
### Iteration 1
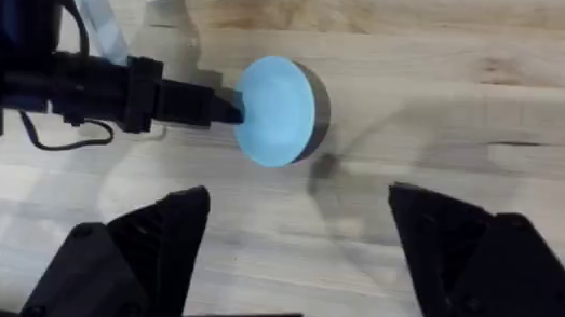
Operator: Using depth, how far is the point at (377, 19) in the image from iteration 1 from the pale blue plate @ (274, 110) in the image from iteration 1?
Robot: 0.144 m

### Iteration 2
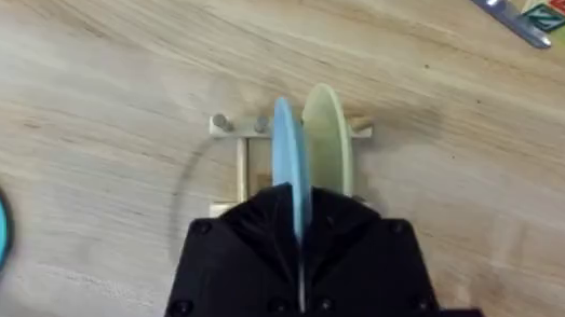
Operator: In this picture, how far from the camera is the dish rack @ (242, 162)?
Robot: 0.311 m
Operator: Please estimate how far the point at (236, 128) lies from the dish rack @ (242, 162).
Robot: 0.028 m
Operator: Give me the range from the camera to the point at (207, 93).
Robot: 0.319 m
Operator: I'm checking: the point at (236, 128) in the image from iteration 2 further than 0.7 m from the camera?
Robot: no
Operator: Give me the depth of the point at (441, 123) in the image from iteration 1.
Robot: 0.404 m

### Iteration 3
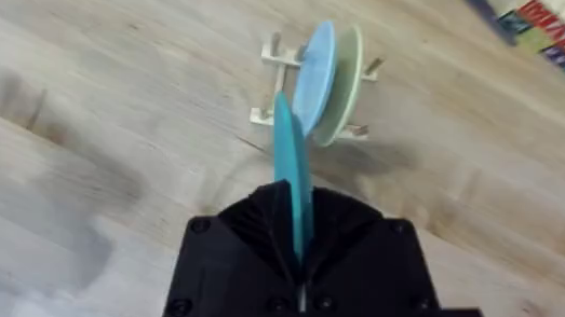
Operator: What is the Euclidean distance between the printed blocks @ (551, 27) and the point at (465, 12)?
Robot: 0.089 m
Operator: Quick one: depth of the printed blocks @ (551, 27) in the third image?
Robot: 0.408 m

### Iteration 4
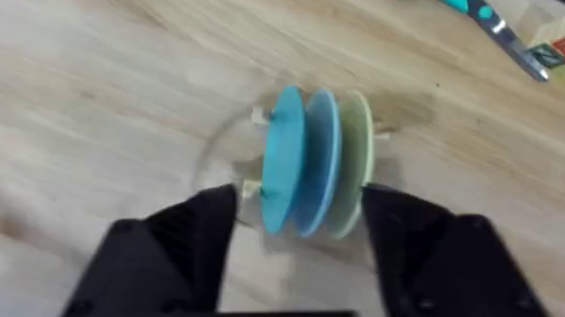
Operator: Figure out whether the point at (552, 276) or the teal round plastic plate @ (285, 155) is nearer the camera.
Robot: the teal round plastic plate @ (285, 155)
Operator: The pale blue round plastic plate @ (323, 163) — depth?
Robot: 0.257 m
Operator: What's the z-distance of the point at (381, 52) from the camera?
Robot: 0.369 m
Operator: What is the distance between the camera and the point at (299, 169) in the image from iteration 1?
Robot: 0.438 m
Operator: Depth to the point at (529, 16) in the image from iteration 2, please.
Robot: 0.325 m
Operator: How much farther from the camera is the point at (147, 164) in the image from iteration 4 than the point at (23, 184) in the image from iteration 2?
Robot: 0.052 m
